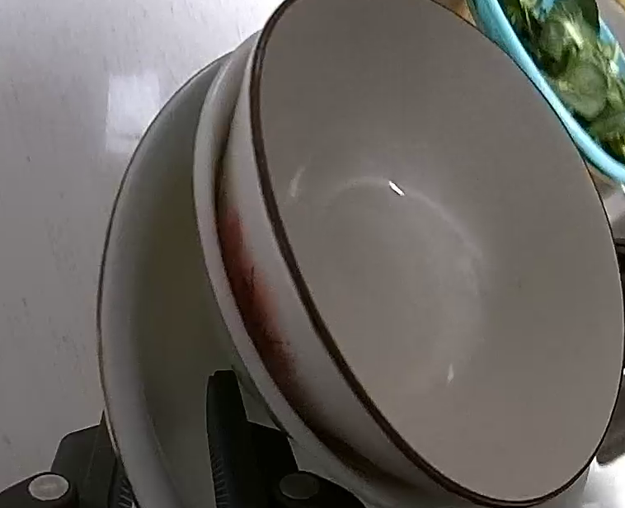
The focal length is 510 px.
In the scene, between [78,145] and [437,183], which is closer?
[437,183]

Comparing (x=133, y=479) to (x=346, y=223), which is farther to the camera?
(x=346, y=223)

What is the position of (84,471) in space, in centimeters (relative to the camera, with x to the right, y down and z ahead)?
(-3.9, 3.9, 7.9)

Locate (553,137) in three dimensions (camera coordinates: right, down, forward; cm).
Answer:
(8.8, -4.0, 16.5)

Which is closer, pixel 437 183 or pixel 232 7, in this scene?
pixel 437 183

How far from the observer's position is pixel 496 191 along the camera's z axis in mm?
170

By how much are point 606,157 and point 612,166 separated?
12 mm

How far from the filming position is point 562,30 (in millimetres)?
469

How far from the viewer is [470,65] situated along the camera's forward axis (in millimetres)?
156

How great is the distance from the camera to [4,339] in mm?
243

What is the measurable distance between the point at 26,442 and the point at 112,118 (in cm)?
22.7

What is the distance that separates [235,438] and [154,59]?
35.9 centimetres

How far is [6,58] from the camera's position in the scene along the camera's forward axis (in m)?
0.309

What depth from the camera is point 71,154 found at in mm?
309

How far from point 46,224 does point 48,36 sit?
6.57 inches

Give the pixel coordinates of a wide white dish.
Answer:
[150, 266]

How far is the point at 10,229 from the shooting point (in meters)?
0.268

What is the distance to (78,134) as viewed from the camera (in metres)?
0.317
